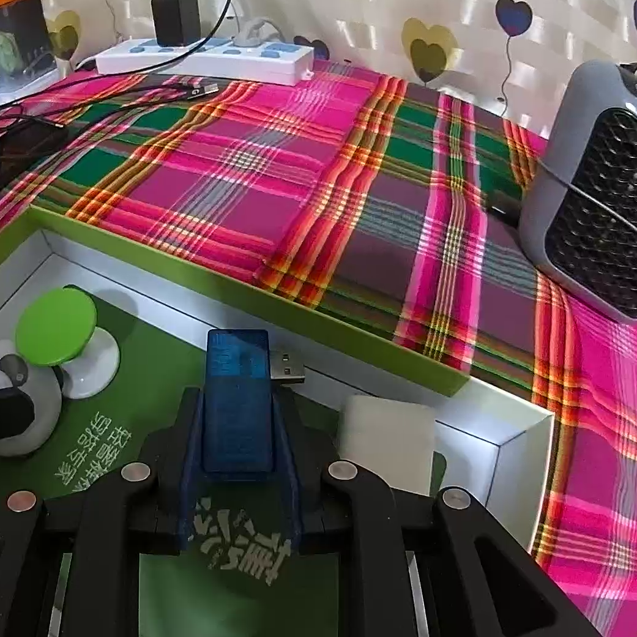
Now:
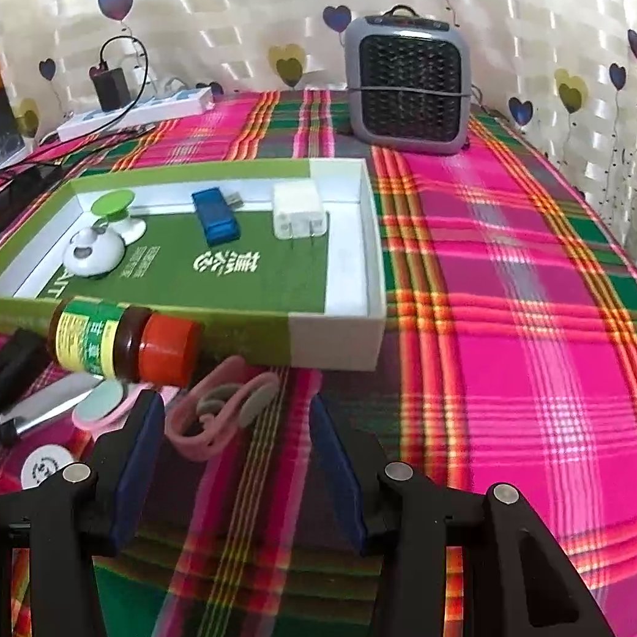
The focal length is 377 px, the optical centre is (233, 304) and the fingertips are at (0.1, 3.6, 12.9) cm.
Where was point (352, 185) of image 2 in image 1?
[506, 429]
